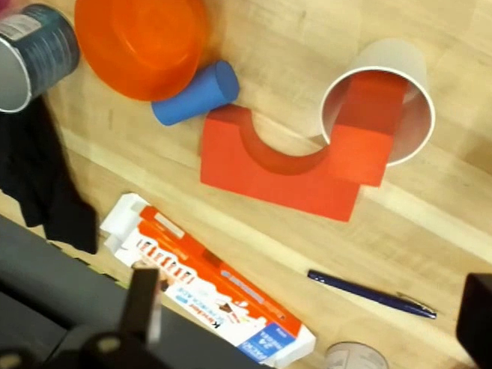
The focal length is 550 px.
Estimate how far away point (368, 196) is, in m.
0.534
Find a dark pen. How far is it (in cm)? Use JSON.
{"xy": [372, 294], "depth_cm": 59.7}
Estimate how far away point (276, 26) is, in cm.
46.8
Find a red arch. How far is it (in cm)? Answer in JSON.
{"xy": [274, 180], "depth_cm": 51.6}
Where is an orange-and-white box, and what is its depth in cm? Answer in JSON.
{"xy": [218, 285], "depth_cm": 64.9}
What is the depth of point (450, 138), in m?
0.471
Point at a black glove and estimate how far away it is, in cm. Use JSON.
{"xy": [30, 178], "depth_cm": 61.3}
